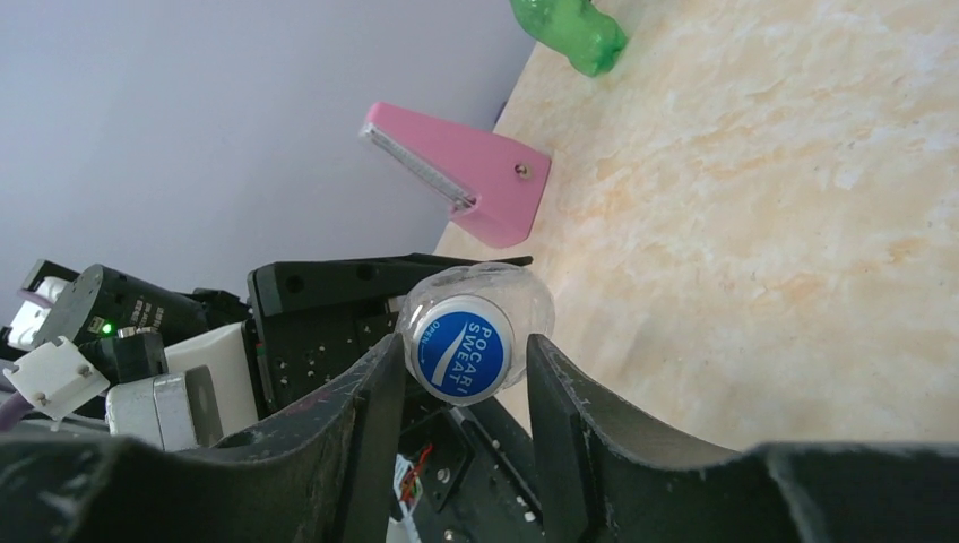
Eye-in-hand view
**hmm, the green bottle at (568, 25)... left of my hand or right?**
right

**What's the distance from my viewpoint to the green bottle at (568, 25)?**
19 in

